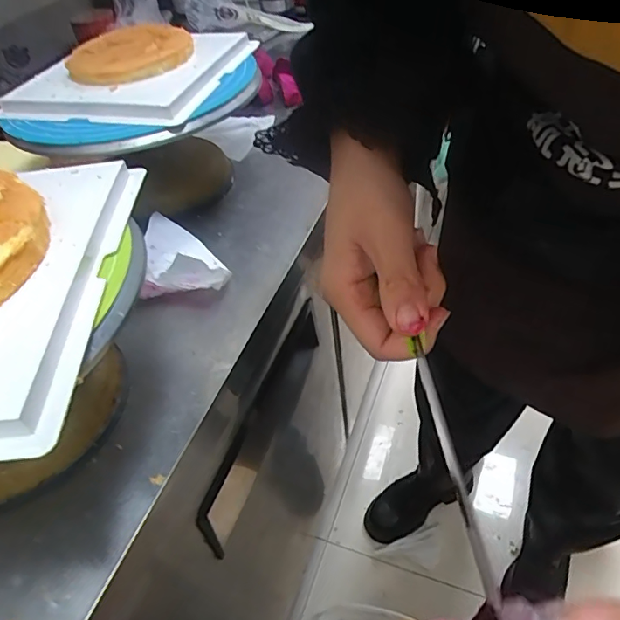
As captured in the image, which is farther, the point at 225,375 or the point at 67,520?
the point at 225,375

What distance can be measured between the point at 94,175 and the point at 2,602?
0.31 m

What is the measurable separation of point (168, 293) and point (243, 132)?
0.37 meters

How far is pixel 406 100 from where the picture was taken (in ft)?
1.28

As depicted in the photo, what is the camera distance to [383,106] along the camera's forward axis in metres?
0.39

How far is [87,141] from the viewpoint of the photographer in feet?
1.60

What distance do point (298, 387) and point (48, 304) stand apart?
433mm

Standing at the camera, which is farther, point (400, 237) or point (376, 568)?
point (376, 568)

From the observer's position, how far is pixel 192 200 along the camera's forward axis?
633mm

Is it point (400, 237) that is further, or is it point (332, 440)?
point (332, 440)

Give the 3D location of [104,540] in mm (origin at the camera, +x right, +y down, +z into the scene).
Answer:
(-144, 162, 345)

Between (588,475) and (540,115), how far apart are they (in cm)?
49.8

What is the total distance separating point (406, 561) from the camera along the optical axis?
1.07m

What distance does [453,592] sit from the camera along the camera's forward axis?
103.7 cm

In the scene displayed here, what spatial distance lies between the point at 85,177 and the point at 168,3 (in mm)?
1063

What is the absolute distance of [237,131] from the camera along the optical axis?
760 mm

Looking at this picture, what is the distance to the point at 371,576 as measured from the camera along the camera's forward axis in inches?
41.54

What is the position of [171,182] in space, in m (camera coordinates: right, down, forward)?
(-0.174, -0.161, 0.621)

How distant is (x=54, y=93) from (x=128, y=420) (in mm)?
377

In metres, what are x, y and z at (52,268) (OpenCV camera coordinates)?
(-0.166, -0.027, 0.318)

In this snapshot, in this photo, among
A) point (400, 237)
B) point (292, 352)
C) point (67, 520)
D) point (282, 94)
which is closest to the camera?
point (400, 237)

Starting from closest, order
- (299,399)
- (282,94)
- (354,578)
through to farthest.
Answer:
(299,399)
(282,94)
(354,578)

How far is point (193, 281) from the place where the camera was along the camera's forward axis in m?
0.50
